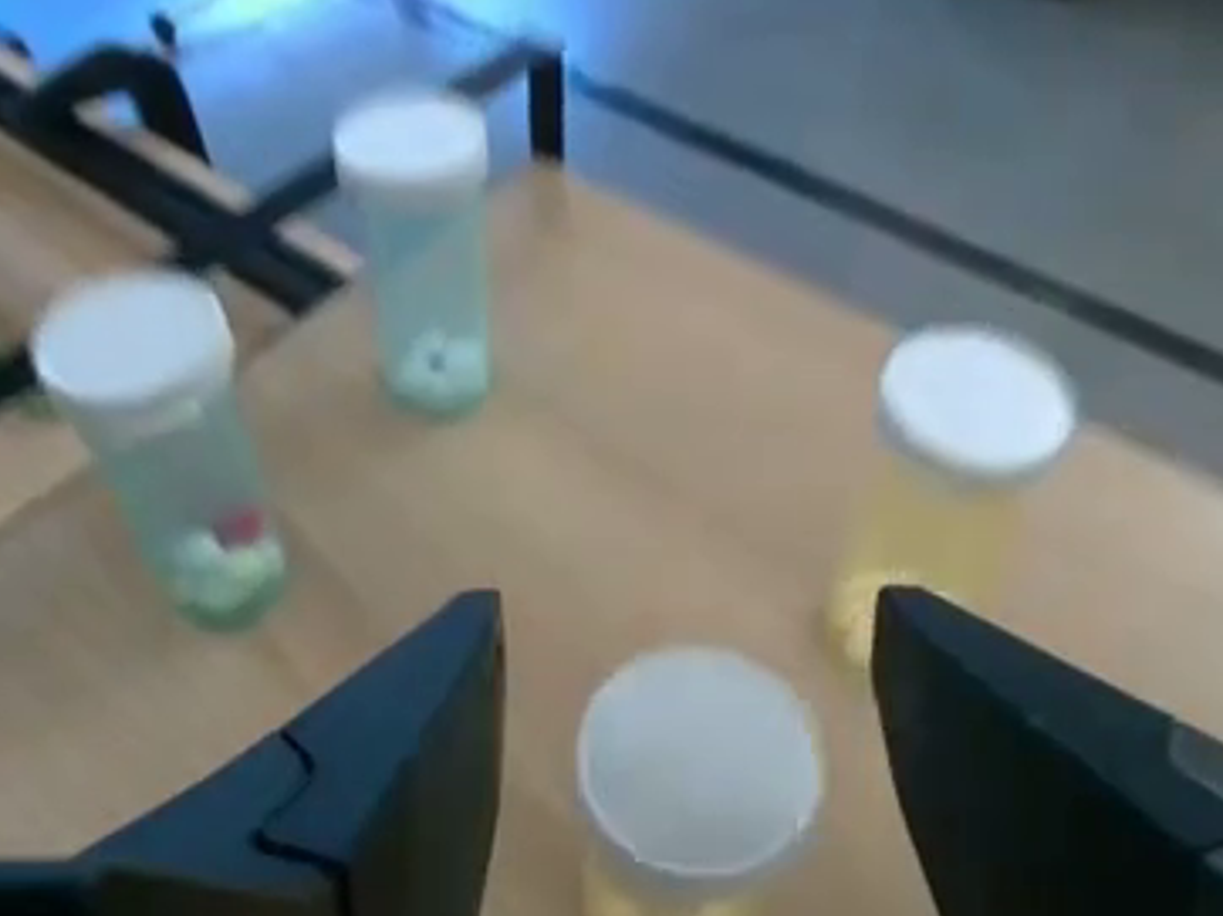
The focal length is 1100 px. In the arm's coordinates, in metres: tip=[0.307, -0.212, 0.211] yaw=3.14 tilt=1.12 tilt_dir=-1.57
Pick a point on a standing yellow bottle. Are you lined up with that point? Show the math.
Standing yellow bottle: at (680, 816)
Going straight down, the gripper lands at: (700, 705)
Offset right in the image: about -0.002 m
Offset up in the image: about -0.013 m
Image right, in the arm's axes = (cos(yaw), sin(yaw)) = (cos(3.14), sin(3.14)) = (-1.000, 0.002)
Image up, in the arm's axes = (-sin(yaw), cos(yaw)) = (-0.002, -1.000)
Move = offset right * image right + offset up * image up = -0.002 * (-1.000, 0.002) + (-0.013) * (-0.002, -1.000) = (0.002, 0.013) m
New position = tip + move = (0.307, -0.212) + (0.002, 0.013) = (0.309, -0.199) m
Length of the move = sqrt(0.002^2 + 0.013^2) = 0.013 m
Lined up (within 0.02 m)? 0.013 < 0.02, so yes
